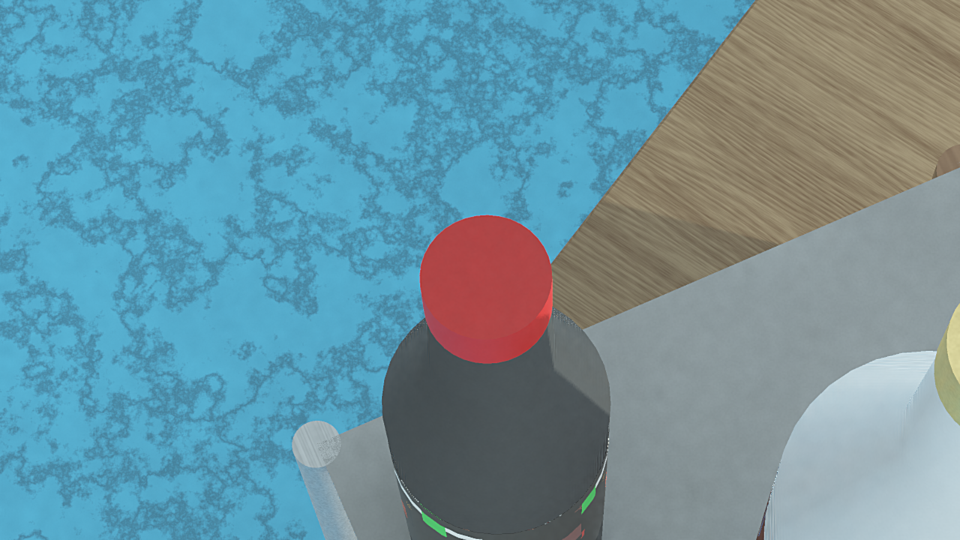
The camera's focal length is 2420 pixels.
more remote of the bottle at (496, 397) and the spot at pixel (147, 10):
the spot at pixel (147, 10)
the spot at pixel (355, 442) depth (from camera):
773 millimeters
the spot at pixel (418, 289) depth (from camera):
2407 millimeters
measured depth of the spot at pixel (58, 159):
2469 millimeters
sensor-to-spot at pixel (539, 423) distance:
598 millimeters
